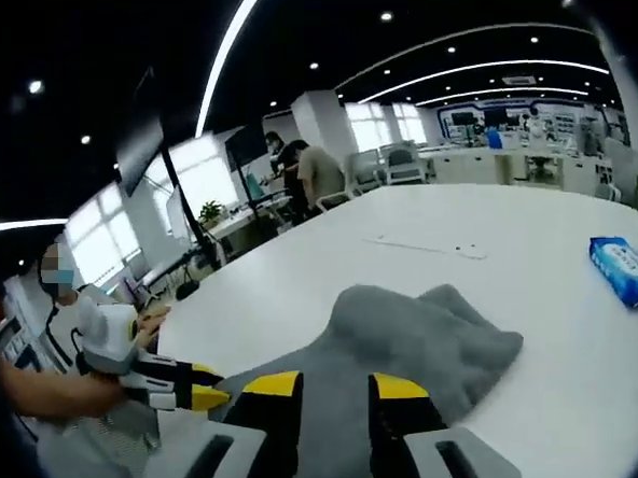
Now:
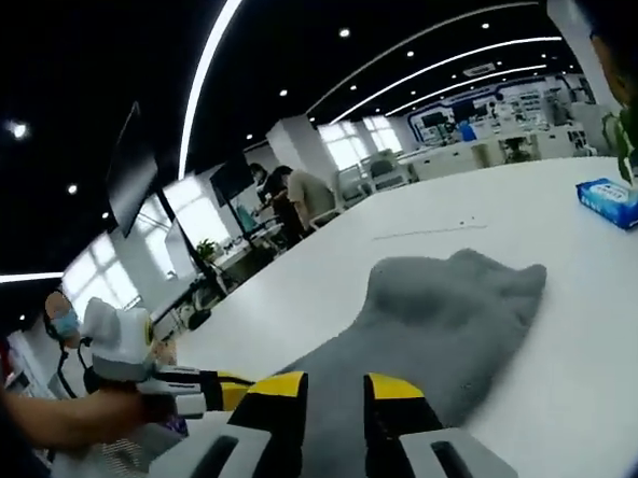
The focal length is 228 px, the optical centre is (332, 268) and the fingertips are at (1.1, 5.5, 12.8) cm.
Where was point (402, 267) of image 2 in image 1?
[371, 300]
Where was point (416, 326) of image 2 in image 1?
[366, 365]
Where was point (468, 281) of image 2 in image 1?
[433, 330]
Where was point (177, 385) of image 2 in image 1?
[153, 382]
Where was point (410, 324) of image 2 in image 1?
[362, 360]
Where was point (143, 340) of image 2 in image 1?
[127, 339]
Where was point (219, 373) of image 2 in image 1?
[194, 366]
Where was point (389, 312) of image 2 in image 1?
[346, 342]
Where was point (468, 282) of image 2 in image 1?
[433, 332]
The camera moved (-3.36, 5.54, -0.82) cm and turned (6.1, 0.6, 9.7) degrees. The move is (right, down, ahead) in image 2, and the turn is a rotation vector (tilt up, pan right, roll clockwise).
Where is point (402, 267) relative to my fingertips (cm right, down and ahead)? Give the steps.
Match in image 1: (371, 300)
Lens distortion: small
With the camera's turn undone = (371, 300) rotated by (-6.1, -0.6, -9.7) degrees = (376, 318)
Shift in y = 318 - 267 = 51 px
Pixels from centre = 318 - 268 = 50 px
Depth = (focal length × move down - pixels from centre × move ahead) / shift = (228 × 5.54 - 50 × (-0.82)) / 51 = (1263.12 - (-41)) / 51 = 1304.12 / 51 = 25.6 cm
Right of the camera ≈ 8.1 cm
Down from the camera ≈ -0.2 cm
Offset = (right, down, depth) - fingertips = (8.1, -0.2, 25.6) - (1.1, 5.5, 12.8) = (7.0, -5.7, 12.8) cm
If I closed now, would that point be between the fingertips? no
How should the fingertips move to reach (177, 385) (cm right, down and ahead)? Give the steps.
Match in image 1: (153, 382)
Lens distortion: too large to triangulate
Estimated depth ≈ 15.9 cm
Right of the camera ≈ -14.7 cm
Down from the camera ≈ 11.2 cm
Offset = (right, down, depth) - fingertips = (-14.7, 11.2, 15.9) - (1.1, 5.5, 12.8) = (-15.8, 5.7, 3.1) cm
If I closed now, would that point be between the fingertips? no
